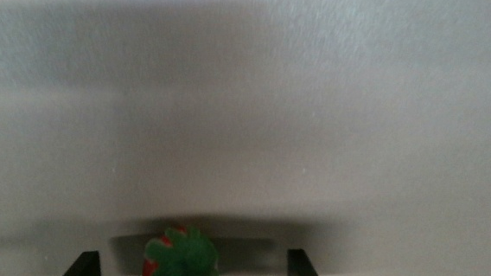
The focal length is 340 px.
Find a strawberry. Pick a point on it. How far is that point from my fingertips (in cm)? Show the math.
Where the fingertips would meet: at (194, 257), depth ≈ 16.4 cm
Strawberry: at (178, 272), depth ≈ 13.5 cm
Forward = object depth - fingertip depth = 13.5 - 16.4 = -2.9 cm
Right of the fingertips ≈ -0.5 cm
Down from the fingertips ≈ -0.4 cm
Straight-line distance = sqrt(forward^2 + right^2 + down^2) = sqrt((-2.9)^2 + (-0.5)^2 + (-0.4)^2) = 3.0 cm
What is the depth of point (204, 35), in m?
0.12
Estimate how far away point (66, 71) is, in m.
0.13
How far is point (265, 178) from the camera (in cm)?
14.2
